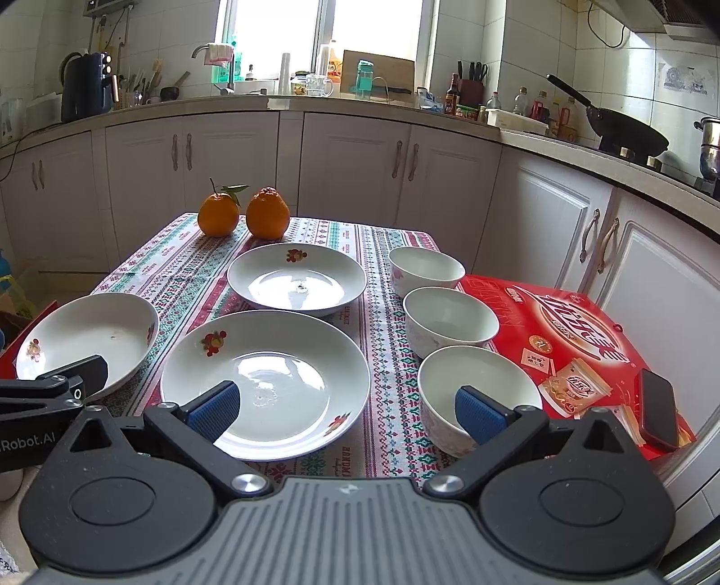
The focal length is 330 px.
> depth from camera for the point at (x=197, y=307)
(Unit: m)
Approximately 0.390m
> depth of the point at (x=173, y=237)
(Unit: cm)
Approximately 55.5cm
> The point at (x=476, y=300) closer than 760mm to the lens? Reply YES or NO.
YES
